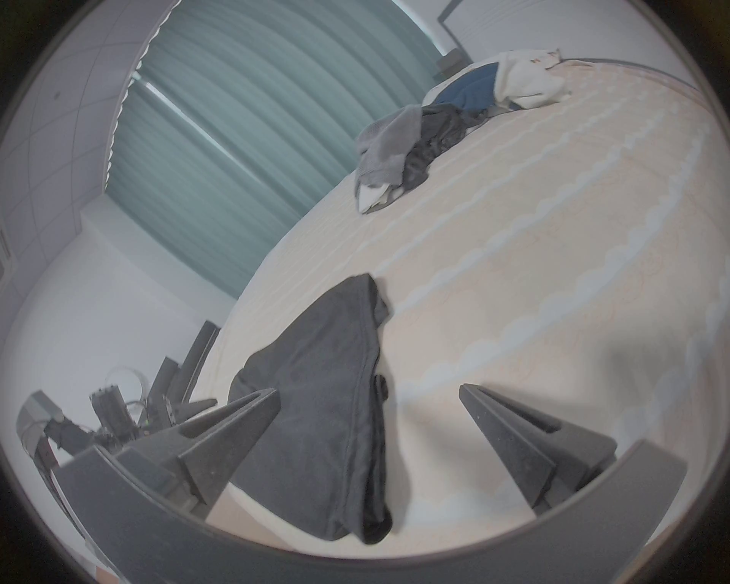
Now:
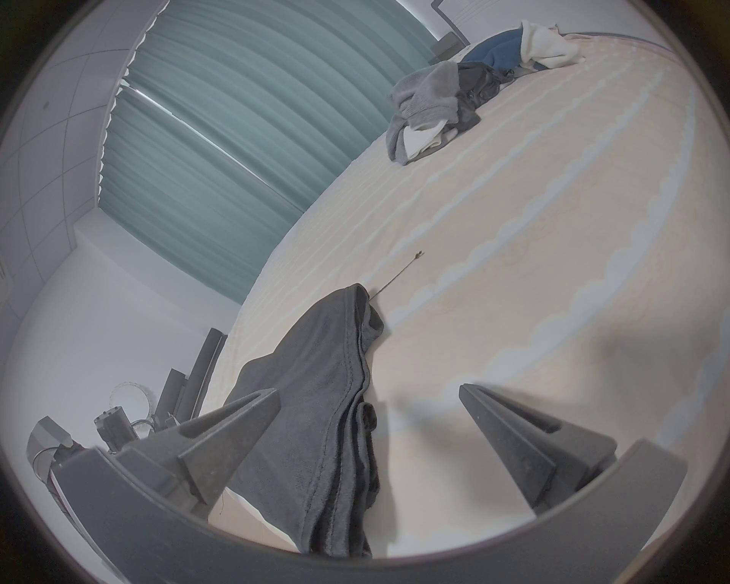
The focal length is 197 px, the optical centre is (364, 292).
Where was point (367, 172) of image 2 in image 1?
[344, 202]
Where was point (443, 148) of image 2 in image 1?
[391, 204]
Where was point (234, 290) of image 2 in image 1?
[230, 285]
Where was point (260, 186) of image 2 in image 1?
[259, 189]
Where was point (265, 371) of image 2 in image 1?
[234, 381]
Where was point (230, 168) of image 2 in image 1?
[232, 170]
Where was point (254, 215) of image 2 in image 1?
[252, 216]
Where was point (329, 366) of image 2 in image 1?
[263, 389]
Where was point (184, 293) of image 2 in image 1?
[182, 284]
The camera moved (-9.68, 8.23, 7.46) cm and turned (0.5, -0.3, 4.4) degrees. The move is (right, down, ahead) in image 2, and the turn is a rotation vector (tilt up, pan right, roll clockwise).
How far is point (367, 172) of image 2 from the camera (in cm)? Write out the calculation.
Match in image 1: (344, 202)
Lens distortion: too large to triangulate
Estimated depth ~ 55.7 cm
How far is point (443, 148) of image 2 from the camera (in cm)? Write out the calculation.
Match in image 1: (391, 204)
Lens distortion: too large to triangulate
Estimated depth ~ 26.7 cm
